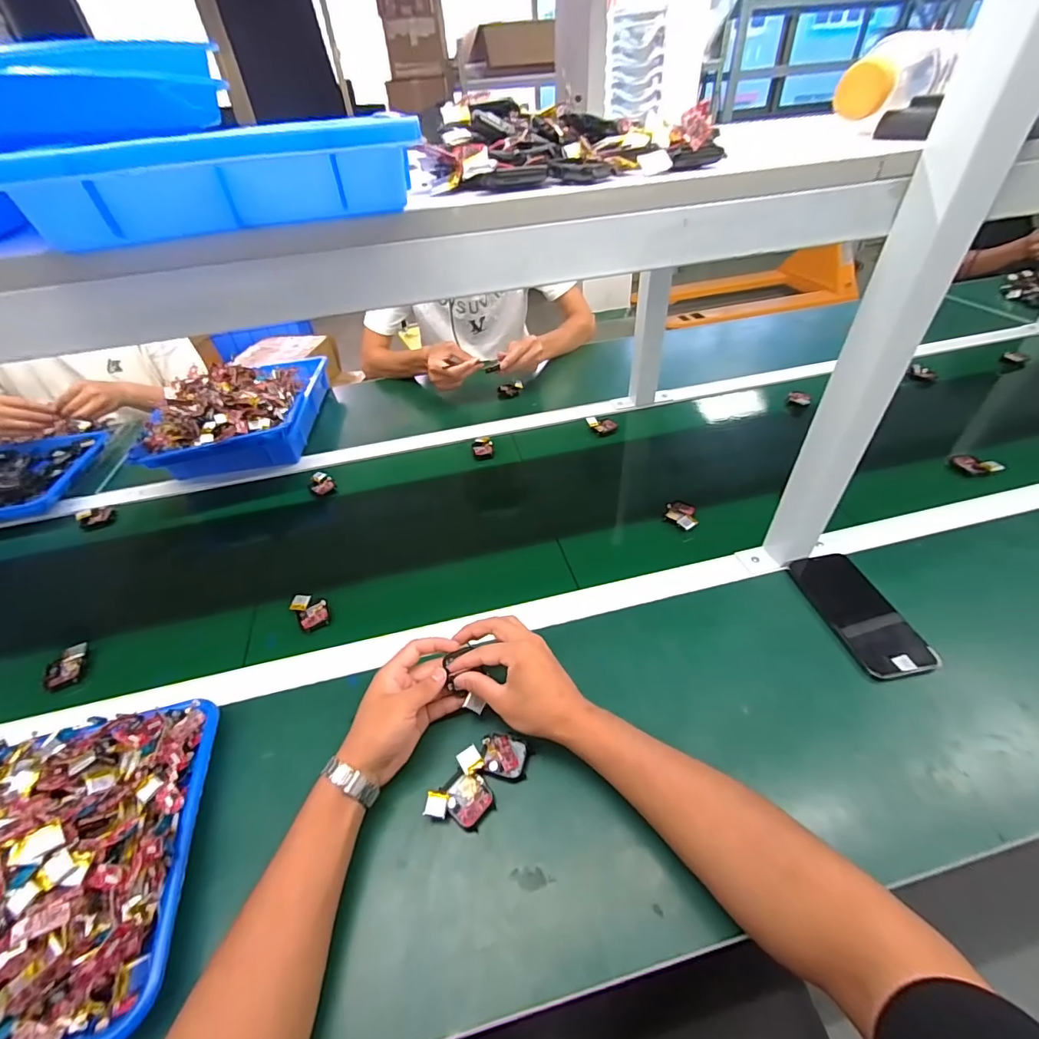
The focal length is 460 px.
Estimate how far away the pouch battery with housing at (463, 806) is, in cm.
41.7
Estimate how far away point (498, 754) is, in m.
0.436
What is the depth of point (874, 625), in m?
0.533
